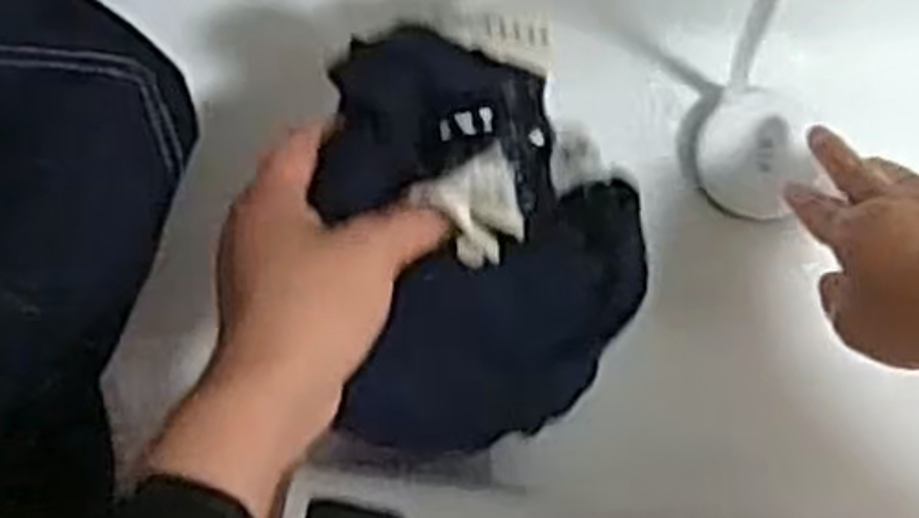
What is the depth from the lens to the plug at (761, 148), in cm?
66.6
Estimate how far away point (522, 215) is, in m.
0.498
